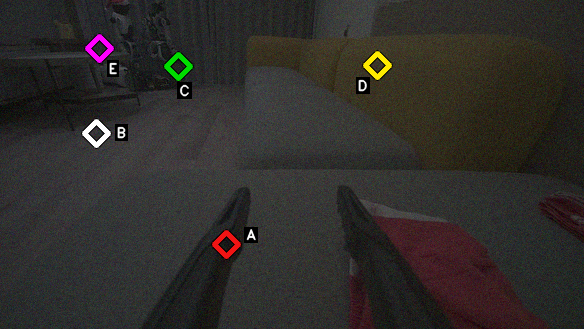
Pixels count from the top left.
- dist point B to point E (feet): 8
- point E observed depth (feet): 9
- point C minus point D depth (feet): 6
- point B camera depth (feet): 5
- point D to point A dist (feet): 4
